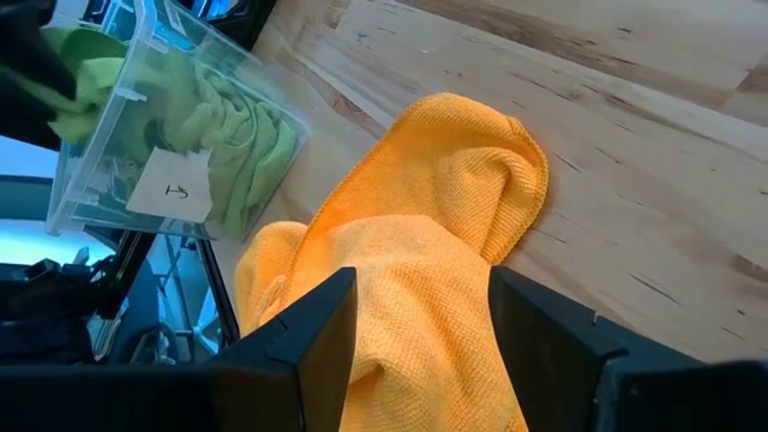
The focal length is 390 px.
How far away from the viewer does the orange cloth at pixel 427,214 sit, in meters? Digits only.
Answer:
0.235
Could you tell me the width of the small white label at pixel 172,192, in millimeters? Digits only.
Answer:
53
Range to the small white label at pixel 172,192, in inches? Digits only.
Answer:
12.7
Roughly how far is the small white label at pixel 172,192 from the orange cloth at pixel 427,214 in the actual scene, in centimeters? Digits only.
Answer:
22.3
